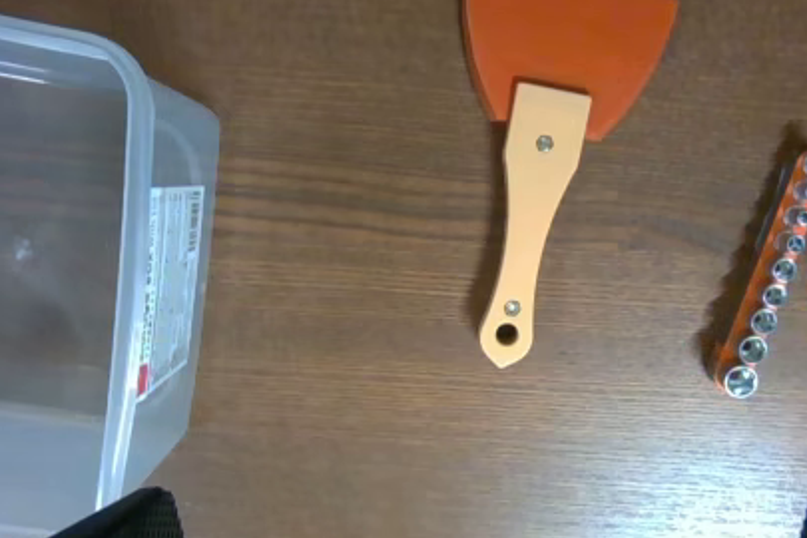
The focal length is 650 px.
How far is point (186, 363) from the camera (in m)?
0.294
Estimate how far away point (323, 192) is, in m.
0.308
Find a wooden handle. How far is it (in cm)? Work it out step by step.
Position in the image: (550, 110)
Endpoints: (497, 364), (554, 89)
Span in the image = √((554 - 497)² + (364 - 89)²) = 281 px
Actual span ≈ 12.8 cm
Distance from the camera = focal length × actual span / span in the image = 650 × 12.8 / 281 = 29.6 cm
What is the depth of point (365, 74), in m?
0.301
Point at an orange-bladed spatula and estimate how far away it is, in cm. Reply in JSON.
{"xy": [566, 30], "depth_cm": 29.2}
